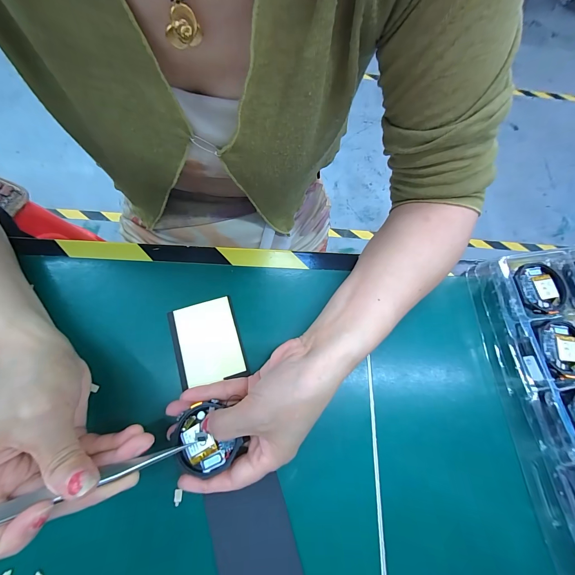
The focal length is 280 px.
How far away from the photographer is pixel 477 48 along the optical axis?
16.8 cm

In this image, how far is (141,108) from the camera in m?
0.200

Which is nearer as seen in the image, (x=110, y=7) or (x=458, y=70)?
(x=110, y=7)

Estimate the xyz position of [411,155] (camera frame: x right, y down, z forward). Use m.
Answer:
(0.102, -0.108, 0.230)

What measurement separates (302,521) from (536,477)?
0.643ft

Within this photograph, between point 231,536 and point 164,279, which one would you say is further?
point 164,279

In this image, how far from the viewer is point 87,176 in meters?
1.182

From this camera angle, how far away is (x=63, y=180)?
111.7 cm

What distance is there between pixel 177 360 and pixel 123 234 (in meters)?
0.318

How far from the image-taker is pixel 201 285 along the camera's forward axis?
10.51 inches

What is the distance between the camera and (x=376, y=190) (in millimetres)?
1235

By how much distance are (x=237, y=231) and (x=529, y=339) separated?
32.9 centimetres

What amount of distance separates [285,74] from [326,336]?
176mm

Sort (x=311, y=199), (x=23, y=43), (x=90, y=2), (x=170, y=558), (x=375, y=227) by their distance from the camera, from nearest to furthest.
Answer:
1. (x=90, y=2)
2. (x=23, y=43)
3. (x=170, y=558)
4. (x=311, y=199)
5. (x=375, y=227)

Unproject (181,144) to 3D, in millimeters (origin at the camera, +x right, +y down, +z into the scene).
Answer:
(-85, -114, 223)

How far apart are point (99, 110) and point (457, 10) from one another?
0.777ft

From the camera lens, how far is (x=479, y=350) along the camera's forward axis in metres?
0.272

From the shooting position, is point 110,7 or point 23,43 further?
point 23,43

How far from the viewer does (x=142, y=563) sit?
7.95 inches

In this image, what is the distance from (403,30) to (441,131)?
0.068m

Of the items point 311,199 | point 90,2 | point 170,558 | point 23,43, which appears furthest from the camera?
point 311,199

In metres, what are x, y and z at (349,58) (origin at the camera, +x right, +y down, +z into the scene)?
(0.042, -0.154, 0.188)

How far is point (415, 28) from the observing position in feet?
0.545
